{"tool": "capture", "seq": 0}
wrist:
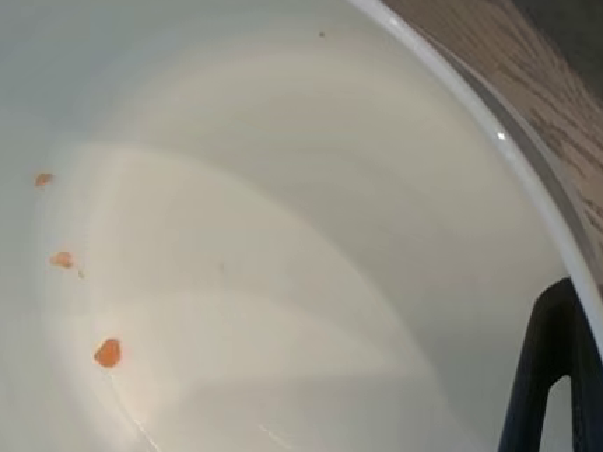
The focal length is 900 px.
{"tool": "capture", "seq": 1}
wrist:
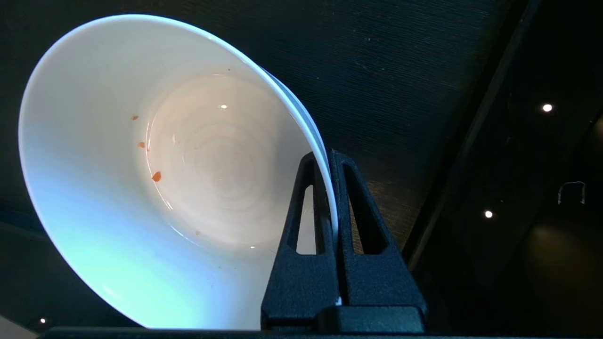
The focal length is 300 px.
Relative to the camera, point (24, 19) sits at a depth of 0.19 m.
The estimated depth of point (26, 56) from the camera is 0.20 m.
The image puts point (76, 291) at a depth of 0.24 m.
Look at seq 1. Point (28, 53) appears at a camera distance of 0.20 m.
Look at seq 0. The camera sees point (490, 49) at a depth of 0.76 m.
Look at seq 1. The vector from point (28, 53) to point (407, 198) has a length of 0.26 m.
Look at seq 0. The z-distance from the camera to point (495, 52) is 0.76 m.
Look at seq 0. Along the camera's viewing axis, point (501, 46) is 0.76 m out.
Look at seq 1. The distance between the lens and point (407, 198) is 0.18 m.
